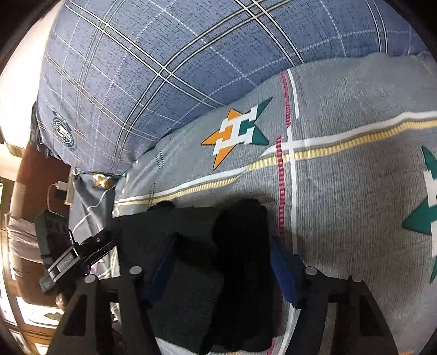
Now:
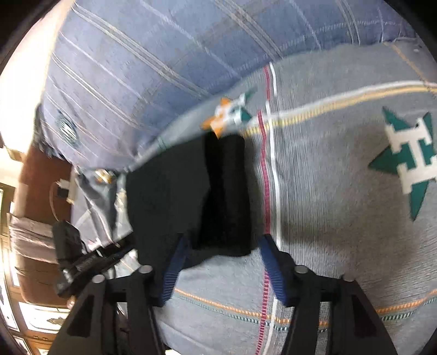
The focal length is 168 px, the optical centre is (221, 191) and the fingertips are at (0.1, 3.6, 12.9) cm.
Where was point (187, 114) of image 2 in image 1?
[189, 124]
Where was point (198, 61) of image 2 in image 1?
[202, 61]
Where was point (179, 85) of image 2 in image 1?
[180, 89]
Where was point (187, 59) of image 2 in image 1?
[189, 59]
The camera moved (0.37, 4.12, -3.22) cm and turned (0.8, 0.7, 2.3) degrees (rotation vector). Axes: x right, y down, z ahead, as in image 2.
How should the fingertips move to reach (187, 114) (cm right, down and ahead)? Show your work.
Match in image 1: (189, 124)
Lens distortion: too large to triangulate
Estimated depth ~ 29.5 cm
Right of the camera ~ -6.7 cm
Down from the camera ~ -14.9 cm
Offset = (right, down, depth) - fingertips = (-6.7, -14.9, 29.5) - (0.1, 3.6, 12.9) = (-6.8, -18.5, 16.6) cm
Between the fingers? no
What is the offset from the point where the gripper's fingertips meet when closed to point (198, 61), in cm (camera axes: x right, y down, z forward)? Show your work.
Match in image 1: (202, 61)
Lens distortion: too large to triangulate
Estimated depth ~ 20.9 cm
Right of the camera ~ -3.8 cm
Down from the camera ~ -21.1 cm
Offset = (right, down, depth) - fingertips = (-3.8, -21.1, 20.9) - (0.1, 3.6, 12.9) = (-3.9, -24.7, 8.0) cm
Between the fingers? no
